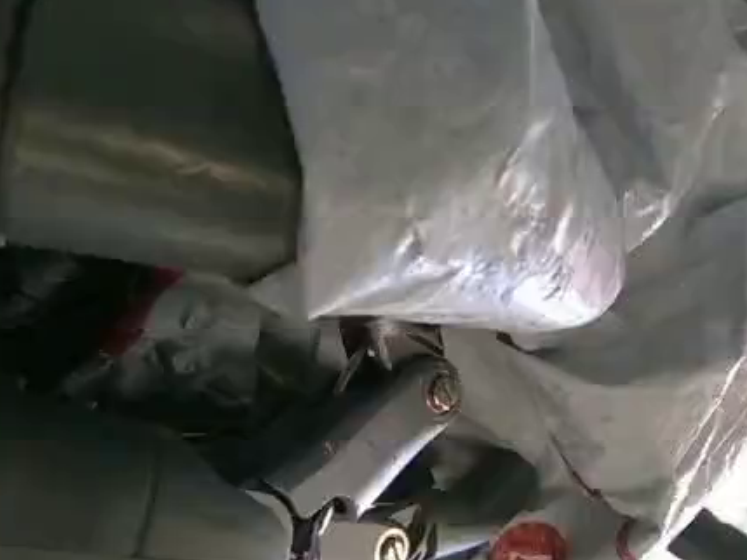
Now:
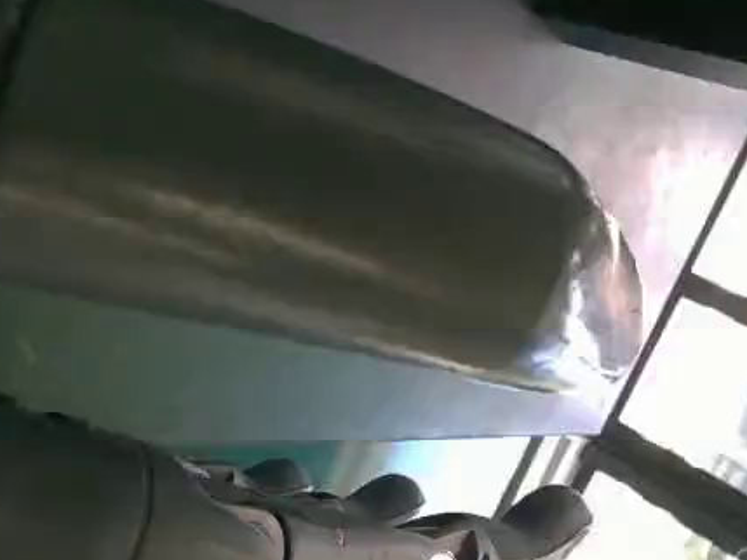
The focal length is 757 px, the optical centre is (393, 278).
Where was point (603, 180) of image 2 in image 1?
hidden
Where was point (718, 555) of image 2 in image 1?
out of view
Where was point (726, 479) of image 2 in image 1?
out of view
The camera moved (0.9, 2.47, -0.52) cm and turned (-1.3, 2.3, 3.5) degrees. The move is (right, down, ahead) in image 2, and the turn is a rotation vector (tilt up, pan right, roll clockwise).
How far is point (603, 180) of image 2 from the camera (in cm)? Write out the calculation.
Same point in image 1: hidden, so can't triangulate
Depth by eye ≈ 43.3 cm
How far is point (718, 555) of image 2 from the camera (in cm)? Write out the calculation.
Same point in image 1: out of view, so can't triangulate
Depth by eye ≈ 190.2 cm
